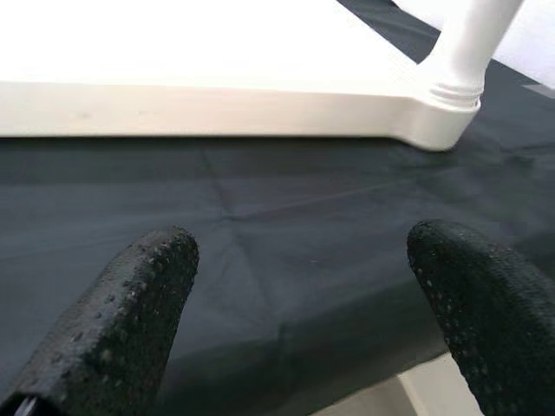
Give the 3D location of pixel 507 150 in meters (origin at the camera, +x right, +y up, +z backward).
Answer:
(0.204, 0.053, -0.320)

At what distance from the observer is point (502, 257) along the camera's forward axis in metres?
0.072

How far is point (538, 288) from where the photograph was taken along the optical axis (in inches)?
2.52

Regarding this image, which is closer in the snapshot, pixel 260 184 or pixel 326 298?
pixel 326 298

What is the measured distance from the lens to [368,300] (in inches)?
6.79

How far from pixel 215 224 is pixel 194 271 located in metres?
0.087

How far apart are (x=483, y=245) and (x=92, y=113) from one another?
0.725 ft

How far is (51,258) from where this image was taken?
150mm

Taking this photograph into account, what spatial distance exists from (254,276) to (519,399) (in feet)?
0.383

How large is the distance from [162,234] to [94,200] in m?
0.114

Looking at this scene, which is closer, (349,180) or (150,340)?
(150,340)

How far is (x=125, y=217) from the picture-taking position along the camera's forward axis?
17.6 centimetres

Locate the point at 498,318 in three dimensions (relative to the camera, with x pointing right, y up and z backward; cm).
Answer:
(4.1, -2.1, -6.7)

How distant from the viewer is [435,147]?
0.291 metres

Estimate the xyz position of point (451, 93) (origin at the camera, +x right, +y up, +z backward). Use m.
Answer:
(0.129, 0.089, -0.270)

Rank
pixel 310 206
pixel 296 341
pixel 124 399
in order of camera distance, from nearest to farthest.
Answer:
pixel 124 399
pixel 296 341
pixel 310 206

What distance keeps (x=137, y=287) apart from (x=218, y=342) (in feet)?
0.271

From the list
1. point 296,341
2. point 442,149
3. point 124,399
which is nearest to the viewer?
point 124,399

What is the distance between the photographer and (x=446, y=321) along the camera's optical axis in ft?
0.276

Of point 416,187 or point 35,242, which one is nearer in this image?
point 35,242

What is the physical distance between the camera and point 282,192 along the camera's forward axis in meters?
0.214

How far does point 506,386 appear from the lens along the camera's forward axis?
0.066 metres

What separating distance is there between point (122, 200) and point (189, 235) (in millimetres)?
106
